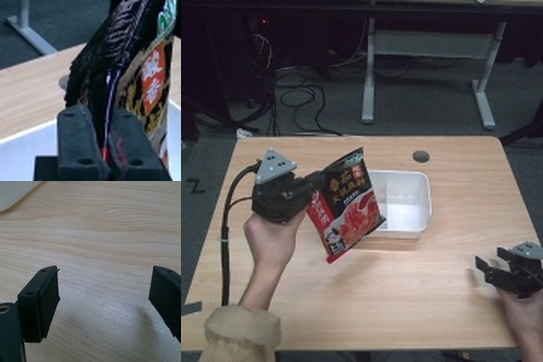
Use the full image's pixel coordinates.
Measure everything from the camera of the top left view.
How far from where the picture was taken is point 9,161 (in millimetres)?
329

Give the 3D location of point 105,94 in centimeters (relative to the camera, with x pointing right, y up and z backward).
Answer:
(0.5, -0.1, -11.9)

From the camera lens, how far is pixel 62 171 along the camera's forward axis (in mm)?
78

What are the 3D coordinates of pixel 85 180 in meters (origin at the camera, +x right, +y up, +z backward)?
(-0.001, -0.019, -0.078)

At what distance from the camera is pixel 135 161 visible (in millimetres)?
83

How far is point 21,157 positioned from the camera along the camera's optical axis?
1.100 feet

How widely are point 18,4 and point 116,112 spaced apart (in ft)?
6.186

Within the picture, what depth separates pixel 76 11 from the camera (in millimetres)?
2304

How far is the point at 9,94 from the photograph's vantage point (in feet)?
1.708

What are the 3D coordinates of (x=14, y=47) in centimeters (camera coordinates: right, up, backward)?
(-38.3, 21.4, -187.5)

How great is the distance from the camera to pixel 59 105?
1.689 feet

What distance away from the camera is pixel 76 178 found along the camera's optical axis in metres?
0.078

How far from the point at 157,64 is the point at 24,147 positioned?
0.676 feet

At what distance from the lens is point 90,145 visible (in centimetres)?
8.8
